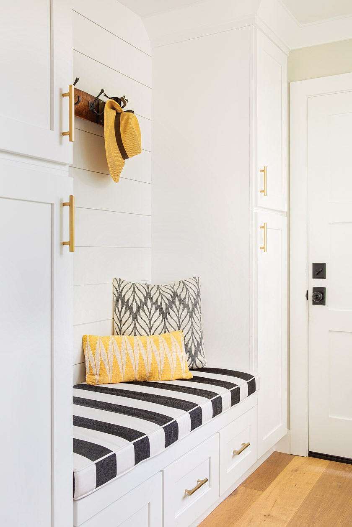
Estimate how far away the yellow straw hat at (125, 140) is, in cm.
208.8
